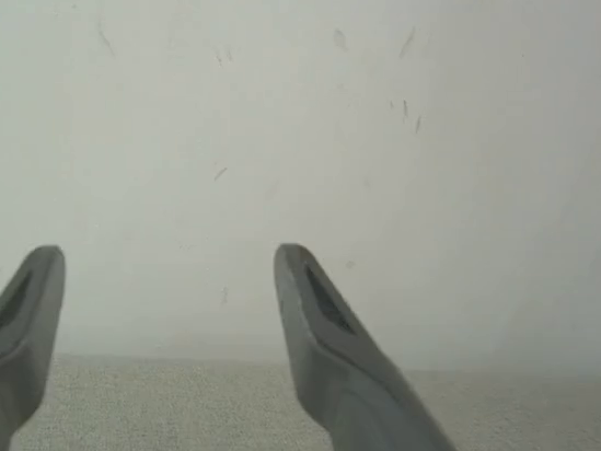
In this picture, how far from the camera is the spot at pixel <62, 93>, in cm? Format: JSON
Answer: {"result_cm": 41.1}
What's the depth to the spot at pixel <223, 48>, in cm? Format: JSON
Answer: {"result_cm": 44.1}
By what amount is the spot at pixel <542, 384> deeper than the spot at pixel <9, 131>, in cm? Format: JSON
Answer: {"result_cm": 10.6}
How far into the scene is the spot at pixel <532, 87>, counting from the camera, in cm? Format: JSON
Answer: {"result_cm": 54.8}
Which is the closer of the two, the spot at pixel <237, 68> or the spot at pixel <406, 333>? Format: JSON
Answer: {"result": "spot at pixel <237, 68>"}
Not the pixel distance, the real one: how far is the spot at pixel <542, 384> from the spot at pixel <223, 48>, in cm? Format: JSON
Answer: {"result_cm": 40.2}
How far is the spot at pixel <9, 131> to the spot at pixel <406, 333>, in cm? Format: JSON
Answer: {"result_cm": 45.0}
